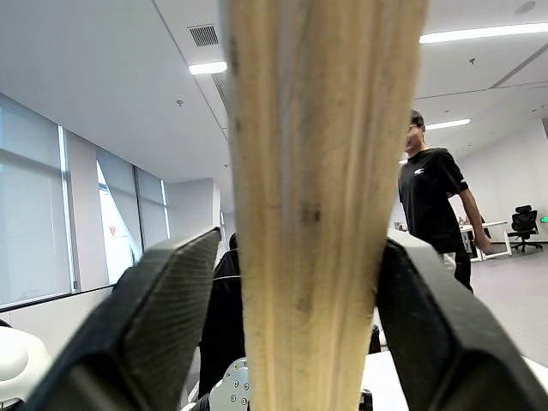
Estimate how far from the lens the spot at pixel (280, 334) is. Use mm.
Answer:
It's roughly 82 millimetres from the lens.
Is the spot at pixel (316, 308) more than 150 millimetres from where the picture was taken? True or false?
Answer:
false
Tell me the distance from the camera to the spot at pixel (171, 290). Use mm.
Answer:
Maybe 68 millimetres.
how far is the spot at pixel (275, 250) from the spot at pixel (280, 334) in real life
Use mm.
Answer:
Just about 30 millimetres.
Compute the depth of the spot at pixel (247, 111) in camera coordinates. Use mm.
Answer:
The spot at pixel (247, 111) sits about 66 millimetres away.
Quick one: depth of the spot at pixel (193, 344)? Use mm.
Answer:
About 79 millimetres from the camera.
how far away is the spot at pixel (424, 264) from the camera in this shot
Use mm.
Answer:
Around 64 millimetres.
